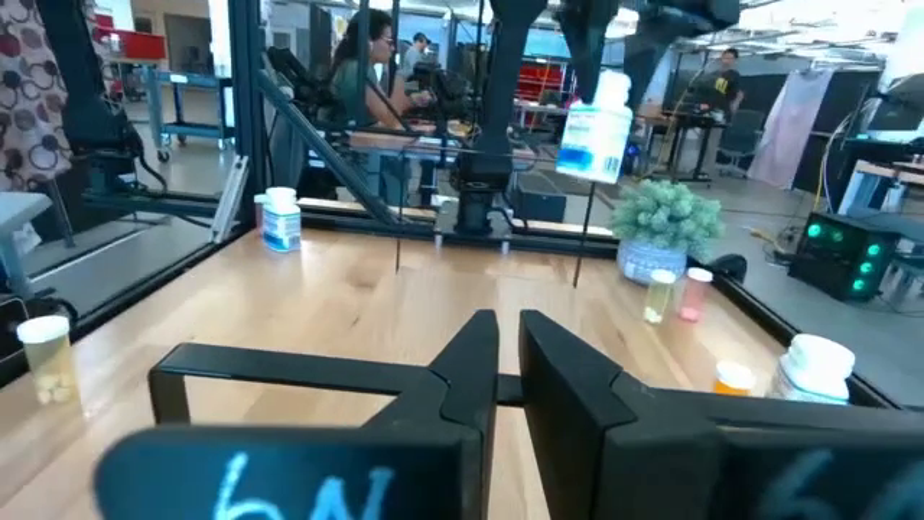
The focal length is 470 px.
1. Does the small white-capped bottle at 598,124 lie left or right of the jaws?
right
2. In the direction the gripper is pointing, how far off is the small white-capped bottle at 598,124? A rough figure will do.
30cm
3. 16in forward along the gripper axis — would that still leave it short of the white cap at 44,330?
no
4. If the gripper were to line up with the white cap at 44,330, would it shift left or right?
left
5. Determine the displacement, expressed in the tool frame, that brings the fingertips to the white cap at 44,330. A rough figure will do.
left 30cm; down 10cm; forward 19cm
